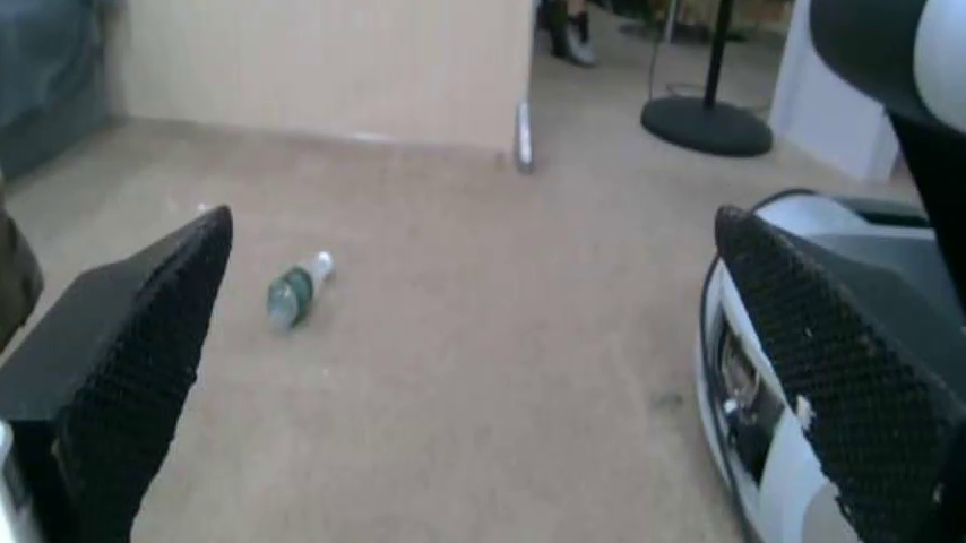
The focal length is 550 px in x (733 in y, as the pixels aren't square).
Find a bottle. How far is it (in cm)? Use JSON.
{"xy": [293, 293], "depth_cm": 91.6}
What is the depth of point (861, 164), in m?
1.50
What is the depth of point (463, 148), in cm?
163.2
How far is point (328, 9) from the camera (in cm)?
154.8
